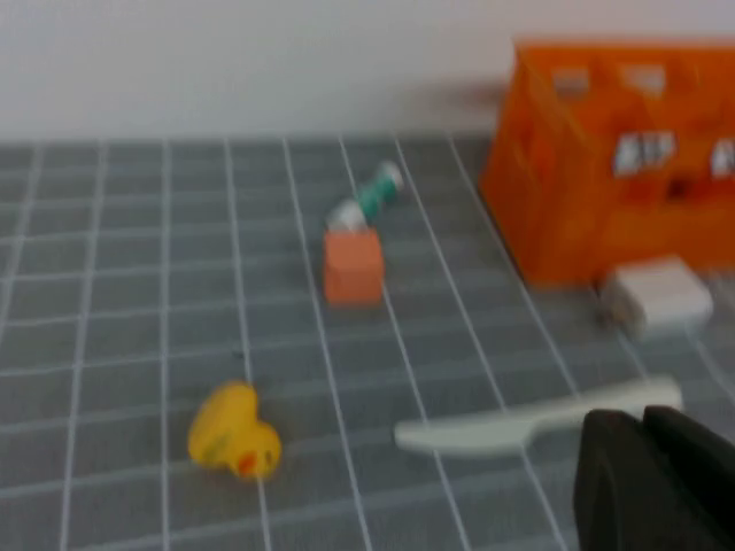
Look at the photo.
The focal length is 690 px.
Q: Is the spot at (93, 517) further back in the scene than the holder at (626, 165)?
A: no
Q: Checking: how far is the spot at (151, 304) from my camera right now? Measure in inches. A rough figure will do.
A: 19 in
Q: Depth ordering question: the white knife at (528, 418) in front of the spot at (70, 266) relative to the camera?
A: yes
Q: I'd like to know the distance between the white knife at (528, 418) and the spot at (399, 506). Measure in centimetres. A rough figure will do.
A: 10 cm
